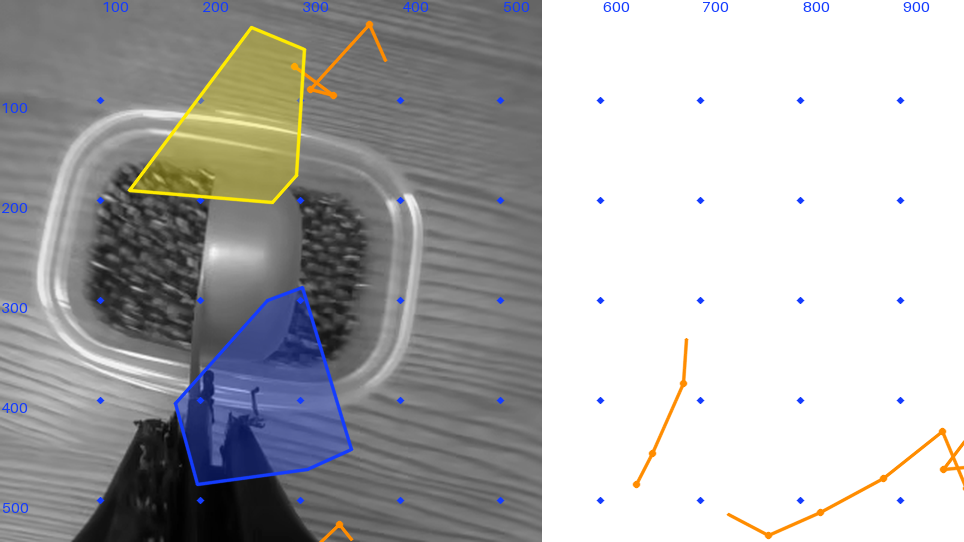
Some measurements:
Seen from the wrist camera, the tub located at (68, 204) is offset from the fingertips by 0.061 metres left.
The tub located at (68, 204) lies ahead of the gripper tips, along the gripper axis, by 0.127 metres.
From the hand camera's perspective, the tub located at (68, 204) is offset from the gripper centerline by 0.010 metres up.
